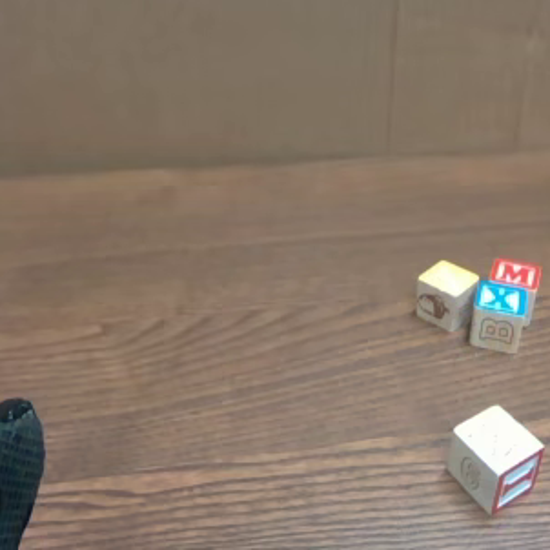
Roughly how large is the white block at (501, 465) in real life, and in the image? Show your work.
Actual size ≈ 4.7 cm
Endpoints: (458, 422), (529, 493)
Size in the image = √((529 − 458)² + (493 − 422)²) = 100 px
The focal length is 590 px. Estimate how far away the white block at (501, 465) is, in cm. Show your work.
Depth = focal length × actual size ÷ size in the image = 590 × 4.7 ÷ 100 = 27.7 cm
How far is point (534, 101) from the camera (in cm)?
64.0
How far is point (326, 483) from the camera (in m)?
0.29
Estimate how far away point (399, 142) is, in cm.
63.9
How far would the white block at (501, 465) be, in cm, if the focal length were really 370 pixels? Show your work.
Depth = focal length × actual size ÷ size in the image = 370 × 4.7 ÷ 100 = 17.4 cm
